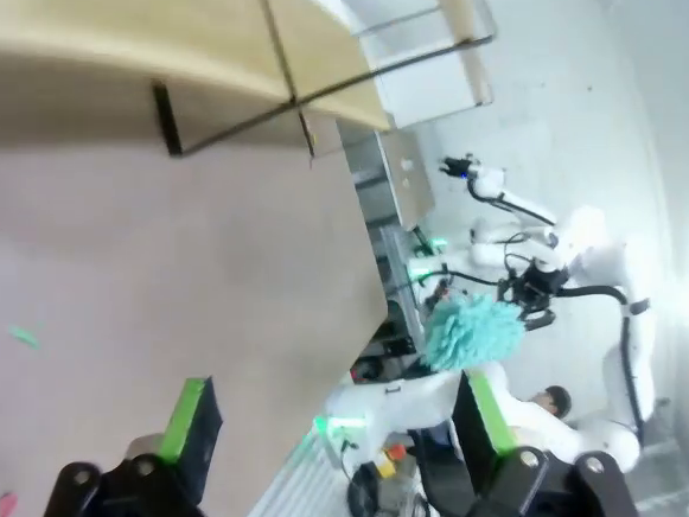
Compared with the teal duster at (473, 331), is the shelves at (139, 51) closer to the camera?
Yes
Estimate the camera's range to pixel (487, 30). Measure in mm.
Somewhere near 324 millimeters.
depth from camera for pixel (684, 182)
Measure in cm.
287.1 centimeters or so.
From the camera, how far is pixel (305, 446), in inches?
Somewhere near 31.9 inches.
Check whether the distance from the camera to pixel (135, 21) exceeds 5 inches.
Yes
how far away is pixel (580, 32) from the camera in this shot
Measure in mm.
Pixel (580, 32) sits about 3056 millimeters away.
